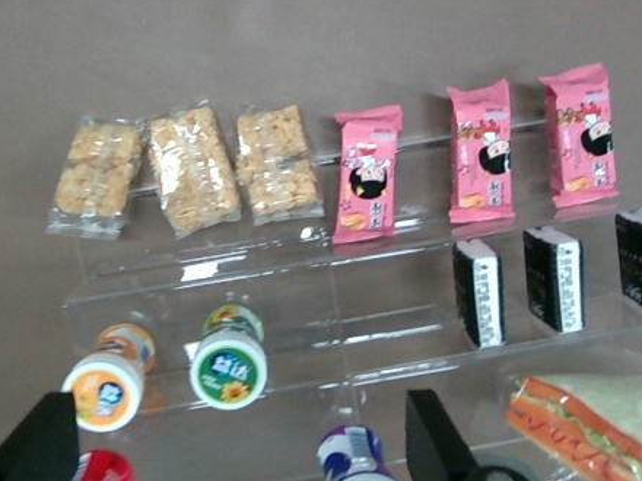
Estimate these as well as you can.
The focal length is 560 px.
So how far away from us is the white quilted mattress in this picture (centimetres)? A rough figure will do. This photo doesn't show any white quilted mattress.
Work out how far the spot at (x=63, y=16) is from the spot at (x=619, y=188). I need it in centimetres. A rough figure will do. ~58 centimetres.
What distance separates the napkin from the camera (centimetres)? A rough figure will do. I don't see any napkin in this image.
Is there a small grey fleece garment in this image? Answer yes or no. No.
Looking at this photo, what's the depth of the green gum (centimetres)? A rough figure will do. ~41 centimetres.
